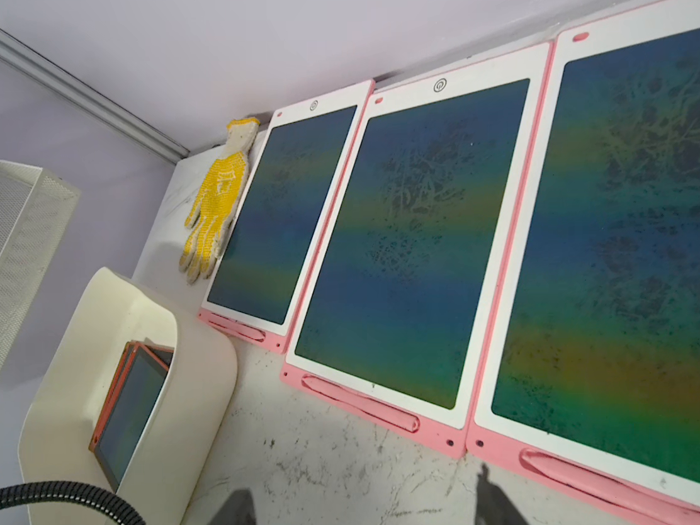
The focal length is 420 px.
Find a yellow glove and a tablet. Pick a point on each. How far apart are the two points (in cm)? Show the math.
Yellow glove: at (209, 218), depth ≈ 60.2 cm
Tablet: at (255, 286), depth ≈ 46.9 cm
Difference in the image plane ≈ 13.0 cm
Depth difference = 60.2 - 46.9 = 13.3 cm
Distance = sqrt(difference in the image plane^2 + depth difference^2) = sqrt(13.0^2 + 13.3^2) = 18.6 cm
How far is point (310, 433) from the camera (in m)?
0.345
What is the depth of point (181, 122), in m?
0.746
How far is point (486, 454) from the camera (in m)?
0.245
